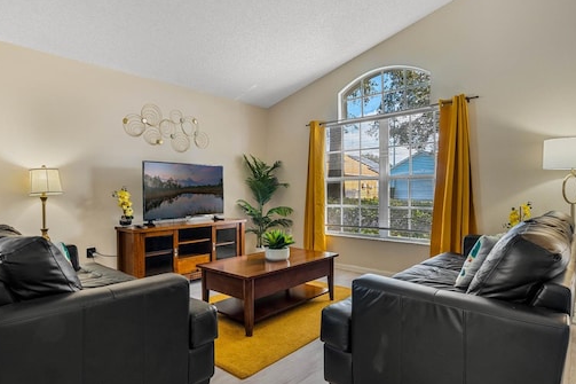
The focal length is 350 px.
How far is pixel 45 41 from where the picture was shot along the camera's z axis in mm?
3157

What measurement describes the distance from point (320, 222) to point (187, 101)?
8.08ft

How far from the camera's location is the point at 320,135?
5.07 meters

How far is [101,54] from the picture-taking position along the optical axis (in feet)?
11.6

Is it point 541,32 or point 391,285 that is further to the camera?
point 541,32

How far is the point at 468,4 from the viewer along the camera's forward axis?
12.9 ft

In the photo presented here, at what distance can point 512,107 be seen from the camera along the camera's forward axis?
368 cm

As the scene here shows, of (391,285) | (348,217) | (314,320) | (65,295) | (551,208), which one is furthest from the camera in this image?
(348,217)

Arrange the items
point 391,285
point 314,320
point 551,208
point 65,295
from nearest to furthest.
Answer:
point 65,295 → point 391,285 → point 314,320 → point 551,208

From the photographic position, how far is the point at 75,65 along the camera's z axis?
355cm

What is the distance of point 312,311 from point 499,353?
190 centimetres

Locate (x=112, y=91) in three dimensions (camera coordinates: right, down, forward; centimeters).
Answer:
(-198, -114, 386)

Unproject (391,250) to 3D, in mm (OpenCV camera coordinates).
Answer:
(1278, 731, 4457)

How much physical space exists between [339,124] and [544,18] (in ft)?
7.76

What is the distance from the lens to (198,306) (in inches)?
72.1

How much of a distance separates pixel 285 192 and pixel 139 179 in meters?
2.26

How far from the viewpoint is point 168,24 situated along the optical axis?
10.7 ft

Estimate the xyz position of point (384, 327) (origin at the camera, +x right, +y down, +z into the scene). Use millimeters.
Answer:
(432, 612, 1610)

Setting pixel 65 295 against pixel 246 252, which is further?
pixel 246 252

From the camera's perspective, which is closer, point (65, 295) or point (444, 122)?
point (65, 295)

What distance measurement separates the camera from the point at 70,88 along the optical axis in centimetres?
351

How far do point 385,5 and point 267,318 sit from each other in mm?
3324

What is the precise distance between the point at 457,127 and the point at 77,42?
3974 mm
